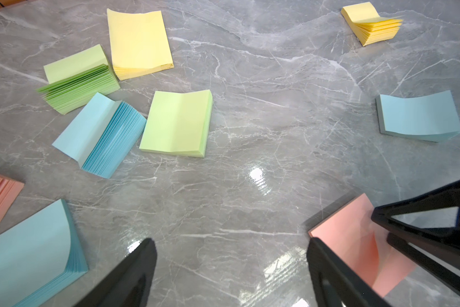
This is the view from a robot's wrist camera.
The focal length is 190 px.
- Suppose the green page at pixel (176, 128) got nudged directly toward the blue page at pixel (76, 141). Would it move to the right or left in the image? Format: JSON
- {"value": "left"}
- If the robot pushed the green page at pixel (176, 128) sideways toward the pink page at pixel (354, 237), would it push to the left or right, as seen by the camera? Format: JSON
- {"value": "right"}
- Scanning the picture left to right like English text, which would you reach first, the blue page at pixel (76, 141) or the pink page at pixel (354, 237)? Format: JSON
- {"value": "the blue page"}
